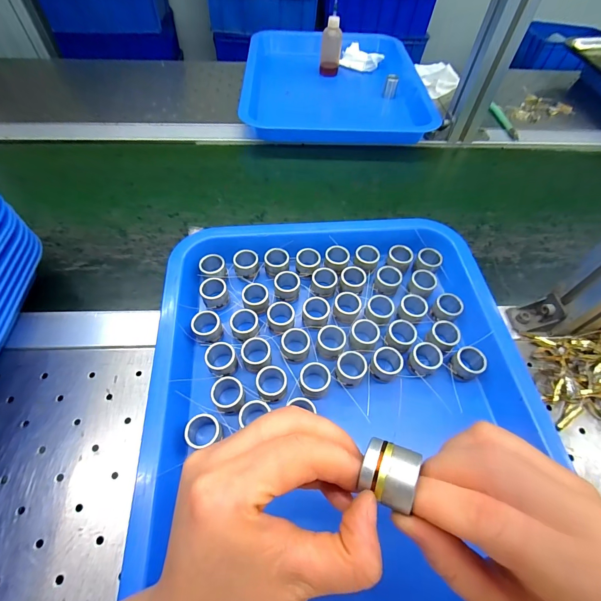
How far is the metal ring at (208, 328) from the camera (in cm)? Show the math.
Opposite edges: (207, 310), (207, 342)
Physical size ≈ 2.9 cm
Apparent size = 342 - 310 = 32 px
Focal length ≈ 330 px
Depth = focal length * physical size / apparent size = 330 * 2.9 / 32 = 29.9 cm
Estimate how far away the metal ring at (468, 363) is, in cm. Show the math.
Opposite edges: (449, 363), (487, 363)
Physical size ≈ 3.3 cm
Apparent size = 487 - 449 = 38 px
Depth = focal length * physical size / apparent size = 330 * 3.3 / 38 = 28.7 cm
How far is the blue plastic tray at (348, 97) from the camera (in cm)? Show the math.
Opposite edges: (237, 111), (442, 117)
Physical size ≈ 37.0 cm
Apparent size = sqrt((442 - 237)^2 + (117 - 111)^2) = 205 px
Depth = focal length * physical size / apparent size = 330 * 37.0 / 205 = 59.6 cm
